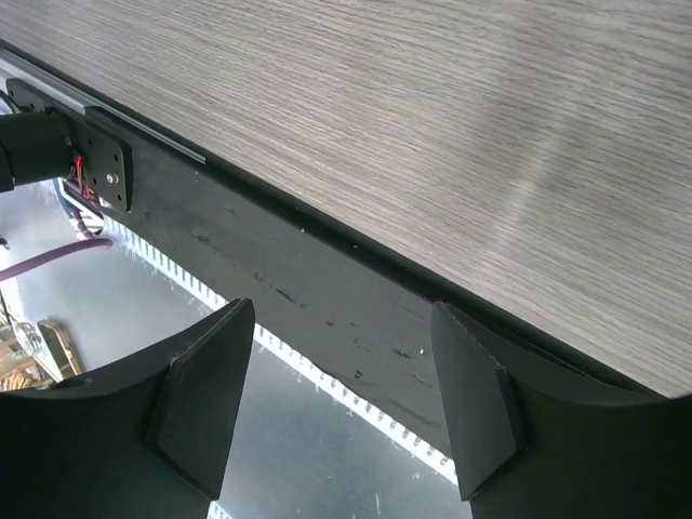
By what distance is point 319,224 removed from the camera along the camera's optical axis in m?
0.285

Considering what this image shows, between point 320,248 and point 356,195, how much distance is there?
0.164ft

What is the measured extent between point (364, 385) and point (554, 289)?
0.510 ft

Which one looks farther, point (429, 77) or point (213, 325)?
point (429, 77)

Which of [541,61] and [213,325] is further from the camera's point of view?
[541,61]

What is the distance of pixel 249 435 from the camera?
0.442 m

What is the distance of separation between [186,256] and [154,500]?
32.4 cm

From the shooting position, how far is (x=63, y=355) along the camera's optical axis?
0.671m

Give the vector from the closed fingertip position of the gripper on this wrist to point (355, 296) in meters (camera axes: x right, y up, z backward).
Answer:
(0.008, -0.007, -0.136)

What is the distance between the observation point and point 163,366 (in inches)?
3.32

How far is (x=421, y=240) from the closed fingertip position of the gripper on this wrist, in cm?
10.8

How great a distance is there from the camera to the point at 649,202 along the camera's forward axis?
17.5cm

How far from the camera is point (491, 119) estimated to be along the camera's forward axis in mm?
197

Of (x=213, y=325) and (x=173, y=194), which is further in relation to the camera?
(x=173, y=194)

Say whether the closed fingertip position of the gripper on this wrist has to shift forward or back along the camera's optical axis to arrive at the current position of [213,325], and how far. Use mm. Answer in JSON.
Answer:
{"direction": "back", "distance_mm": 38}

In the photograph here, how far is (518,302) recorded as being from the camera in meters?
0.224

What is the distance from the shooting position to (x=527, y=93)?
0.185 metres

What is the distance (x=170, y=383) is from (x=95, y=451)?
0.073 ft

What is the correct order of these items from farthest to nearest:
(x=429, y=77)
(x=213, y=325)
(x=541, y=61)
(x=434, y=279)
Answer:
(x=434, y=279)
(x=429, y=77)
(x=541, y=61)
(x=213, y=325)

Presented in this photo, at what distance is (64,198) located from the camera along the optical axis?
0.477m

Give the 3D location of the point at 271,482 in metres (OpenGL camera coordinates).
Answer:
(-0.081, -0.241, -0.452)

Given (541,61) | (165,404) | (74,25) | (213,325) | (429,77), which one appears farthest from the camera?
(74,25)

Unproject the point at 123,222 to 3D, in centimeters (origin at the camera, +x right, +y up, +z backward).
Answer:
(-22.3, 3.7, -41.9)

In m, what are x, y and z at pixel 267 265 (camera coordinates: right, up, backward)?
(-0.061, -0.005, -0.323)

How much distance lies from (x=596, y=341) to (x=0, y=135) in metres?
0.465

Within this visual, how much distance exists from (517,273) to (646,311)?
2.28 inches

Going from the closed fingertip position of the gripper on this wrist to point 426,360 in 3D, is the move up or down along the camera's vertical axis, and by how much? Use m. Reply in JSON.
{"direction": "down", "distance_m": 0.047}
